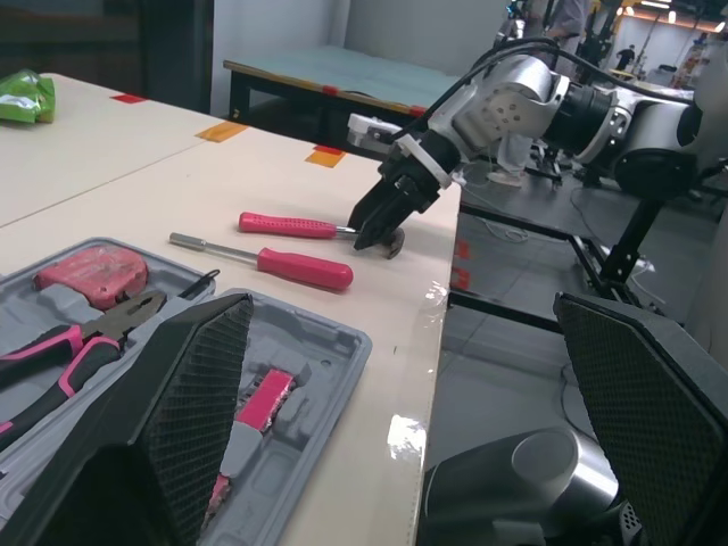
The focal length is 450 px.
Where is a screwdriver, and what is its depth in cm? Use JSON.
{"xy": [316, 272], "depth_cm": 39.4}
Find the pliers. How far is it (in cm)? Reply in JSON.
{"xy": [89, 346], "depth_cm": 25.9}
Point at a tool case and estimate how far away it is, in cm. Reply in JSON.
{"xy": [269, 463], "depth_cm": 23.4}
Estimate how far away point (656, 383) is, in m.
0.068
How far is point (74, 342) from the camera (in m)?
0.262
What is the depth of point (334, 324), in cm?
32.2
